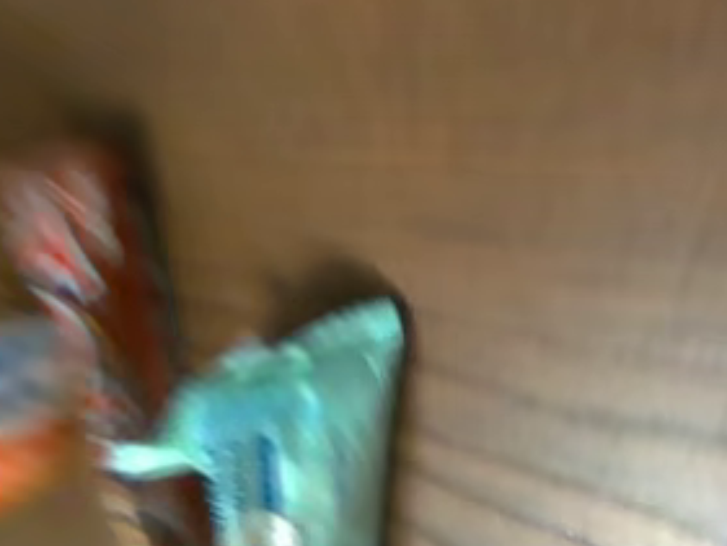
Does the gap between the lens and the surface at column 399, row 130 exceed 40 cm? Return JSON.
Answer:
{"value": false}
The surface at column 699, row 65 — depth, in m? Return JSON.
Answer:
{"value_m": 0.163}
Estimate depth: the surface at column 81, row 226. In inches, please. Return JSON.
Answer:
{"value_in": 9.9}
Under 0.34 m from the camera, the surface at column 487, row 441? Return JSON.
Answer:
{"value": true}
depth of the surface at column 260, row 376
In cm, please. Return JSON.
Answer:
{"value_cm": 20.9}
